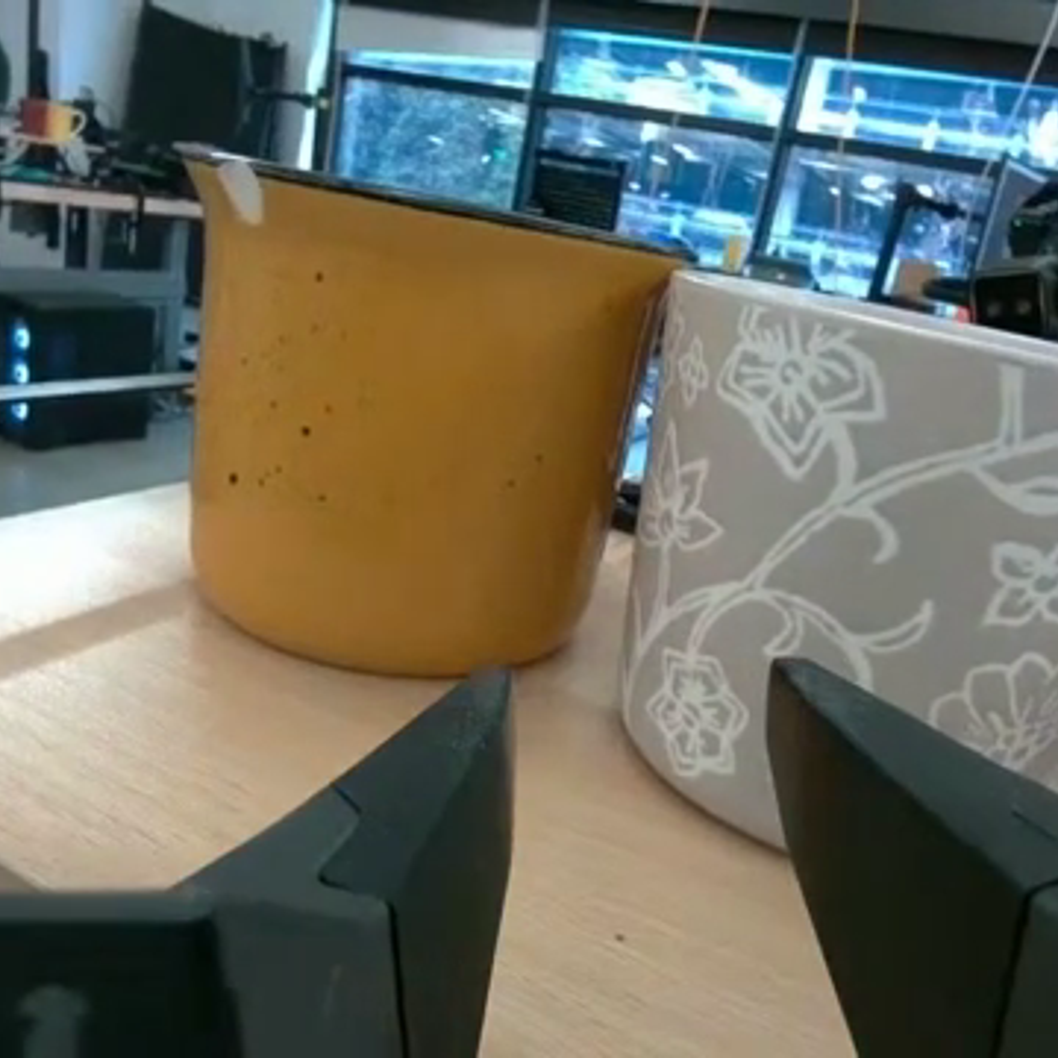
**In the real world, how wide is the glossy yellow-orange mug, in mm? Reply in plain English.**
Edge to edge, the glossy yellow-orange mug spans 92mm.

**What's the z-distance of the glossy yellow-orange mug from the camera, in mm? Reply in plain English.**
The glossy yellow-orange mug has a depth from the camera of 176mm.

